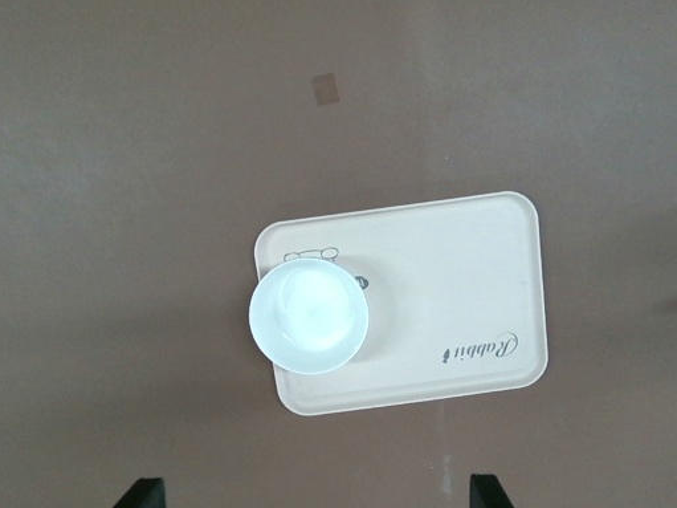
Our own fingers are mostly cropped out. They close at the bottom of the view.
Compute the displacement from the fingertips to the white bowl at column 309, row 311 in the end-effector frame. Left 3.7 centimeters, up 0.6 centimeters and forward 39.2 centimeters
